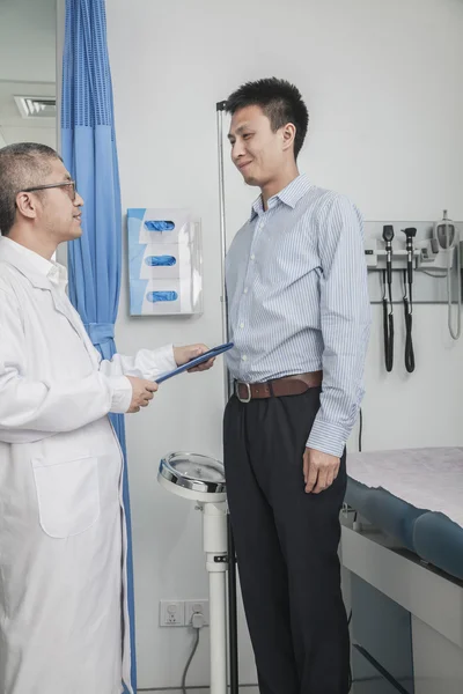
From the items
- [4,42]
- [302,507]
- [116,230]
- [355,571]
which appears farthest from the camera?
[4,42]

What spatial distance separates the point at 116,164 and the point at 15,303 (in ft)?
3.25

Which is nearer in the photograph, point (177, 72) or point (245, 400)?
point (245, 400)

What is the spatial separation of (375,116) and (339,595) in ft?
6.29

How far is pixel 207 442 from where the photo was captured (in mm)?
2645

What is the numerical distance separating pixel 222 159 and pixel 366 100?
25.2 inches

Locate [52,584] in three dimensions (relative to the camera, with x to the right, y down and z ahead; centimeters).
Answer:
(-39, 52, 152)

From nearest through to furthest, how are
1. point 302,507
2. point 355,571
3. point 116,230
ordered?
point 302,507, point 355,571, point 116,230

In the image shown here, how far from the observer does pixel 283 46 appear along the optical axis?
8.98 feet

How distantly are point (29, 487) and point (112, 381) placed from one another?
12.1 inches

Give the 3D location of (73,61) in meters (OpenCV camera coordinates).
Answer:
(-0.54, -0.98, 2.41)

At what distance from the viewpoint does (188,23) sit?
8.86ft

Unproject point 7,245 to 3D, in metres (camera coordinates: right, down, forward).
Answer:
(-0.55, -0.25, 1.74)

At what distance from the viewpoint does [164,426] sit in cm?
263

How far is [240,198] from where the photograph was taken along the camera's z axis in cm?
269

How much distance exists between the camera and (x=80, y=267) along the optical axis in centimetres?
237

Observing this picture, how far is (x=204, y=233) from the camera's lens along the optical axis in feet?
8.80

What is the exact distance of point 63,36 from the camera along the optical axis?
266 centimetres

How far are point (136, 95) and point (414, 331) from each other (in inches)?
55.8

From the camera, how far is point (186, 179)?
2.67m

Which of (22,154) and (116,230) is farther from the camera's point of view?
(116,230)

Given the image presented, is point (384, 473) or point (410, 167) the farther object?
point (410, 167)

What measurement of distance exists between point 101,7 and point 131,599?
6.49 ft
